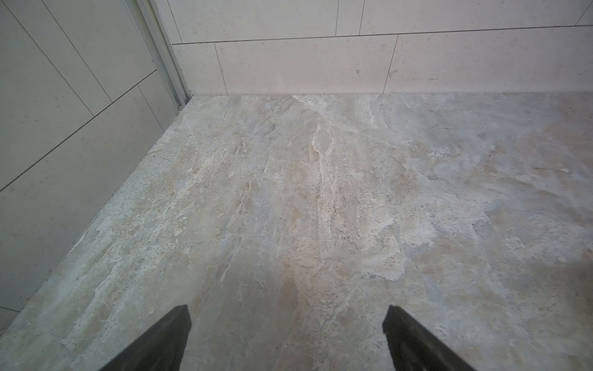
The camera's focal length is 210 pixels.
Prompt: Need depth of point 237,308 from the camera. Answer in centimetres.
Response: ~16.0 centimetres

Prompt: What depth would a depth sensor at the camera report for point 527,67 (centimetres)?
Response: ~32.4 centimetres

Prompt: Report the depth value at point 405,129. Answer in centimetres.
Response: ~28.7 centimetres

